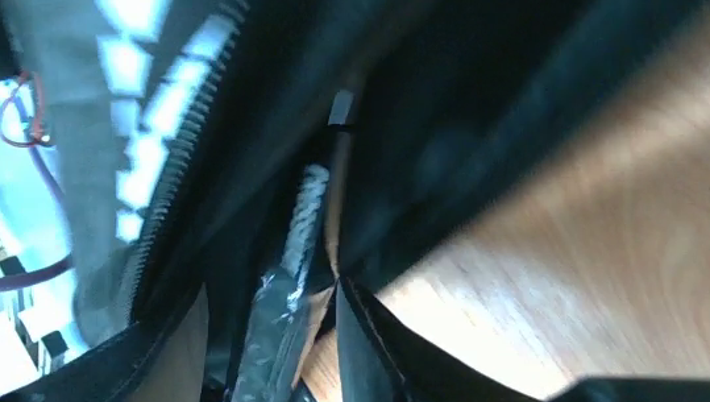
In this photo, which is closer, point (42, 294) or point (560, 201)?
point (560, 201)

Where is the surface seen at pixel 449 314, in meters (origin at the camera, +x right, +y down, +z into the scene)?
(0.025, 0.031, 0.158)

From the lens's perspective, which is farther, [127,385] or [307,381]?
[307,381]

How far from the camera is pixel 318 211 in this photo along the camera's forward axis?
0.439ft

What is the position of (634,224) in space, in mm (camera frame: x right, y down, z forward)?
(51, 5, 112)

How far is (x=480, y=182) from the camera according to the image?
13.3cm

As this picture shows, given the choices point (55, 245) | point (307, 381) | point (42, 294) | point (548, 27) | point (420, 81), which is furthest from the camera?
point (42, 294)

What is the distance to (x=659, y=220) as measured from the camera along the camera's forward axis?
0.109 meters

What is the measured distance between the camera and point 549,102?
0.114 metres

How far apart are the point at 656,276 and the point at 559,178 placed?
0.025 metres

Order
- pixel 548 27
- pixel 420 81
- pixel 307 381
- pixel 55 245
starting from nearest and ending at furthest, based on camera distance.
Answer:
pixel 548 27
pixel 420 81
pixel 307 381
pixel 55 245

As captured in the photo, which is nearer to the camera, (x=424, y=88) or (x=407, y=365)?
(x=407, y=365)

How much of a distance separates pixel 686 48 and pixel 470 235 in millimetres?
60

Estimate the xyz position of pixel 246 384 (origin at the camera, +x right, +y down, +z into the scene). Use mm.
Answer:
(-31, 53, 160)

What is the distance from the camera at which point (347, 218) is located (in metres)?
0.159

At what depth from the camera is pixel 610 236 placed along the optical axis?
117 mm

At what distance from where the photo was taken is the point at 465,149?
132 mm

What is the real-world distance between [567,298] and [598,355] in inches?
0.55

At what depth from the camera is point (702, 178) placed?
0.102 meters

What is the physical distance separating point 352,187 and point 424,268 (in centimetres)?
3.0

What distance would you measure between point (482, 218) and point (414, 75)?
1.44 inches

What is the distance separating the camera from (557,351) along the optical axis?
0.449 feet
